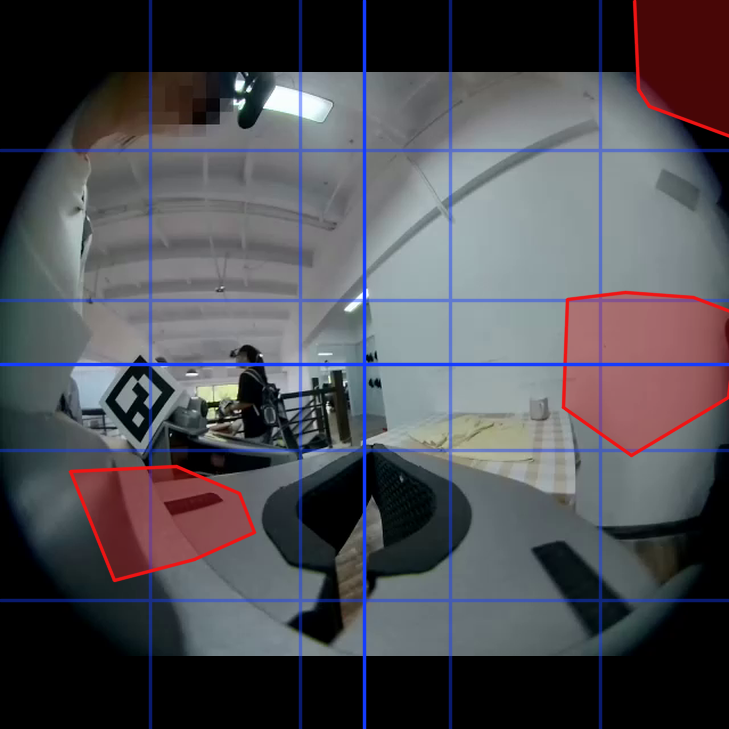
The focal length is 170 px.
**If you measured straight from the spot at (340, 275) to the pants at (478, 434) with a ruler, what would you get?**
2.22m

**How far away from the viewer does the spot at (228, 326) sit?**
4.30m

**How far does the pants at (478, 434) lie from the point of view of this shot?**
0.59m

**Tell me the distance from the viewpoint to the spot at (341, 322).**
4.78m

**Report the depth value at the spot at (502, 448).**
0.43m

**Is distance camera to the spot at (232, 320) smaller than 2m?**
no

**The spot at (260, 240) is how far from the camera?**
2.30m

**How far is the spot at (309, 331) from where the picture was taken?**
3.28m

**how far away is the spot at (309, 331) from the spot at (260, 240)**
1.92m

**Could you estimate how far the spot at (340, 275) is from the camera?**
2.08m

